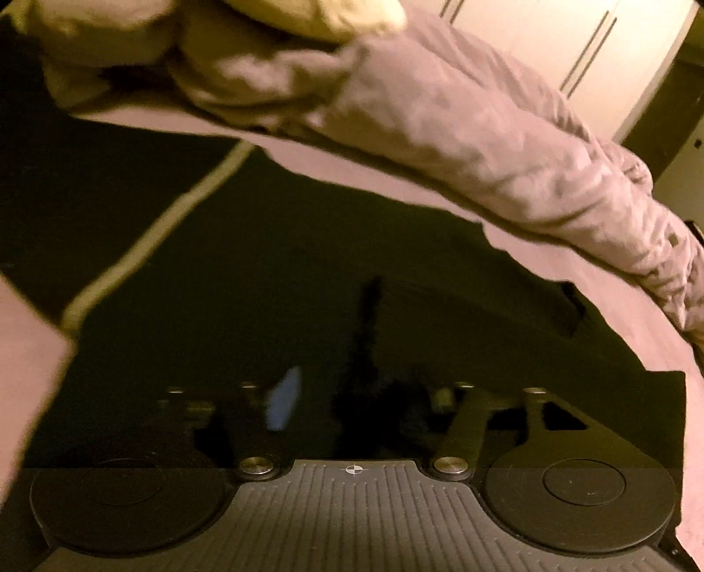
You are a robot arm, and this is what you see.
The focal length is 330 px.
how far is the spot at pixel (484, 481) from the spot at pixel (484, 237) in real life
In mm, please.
286 millimetres
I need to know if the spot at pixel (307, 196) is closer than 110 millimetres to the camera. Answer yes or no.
no
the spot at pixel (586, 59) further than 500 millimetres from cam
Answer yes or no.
yes
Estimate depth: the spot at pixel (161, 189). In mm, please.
200 millimetres
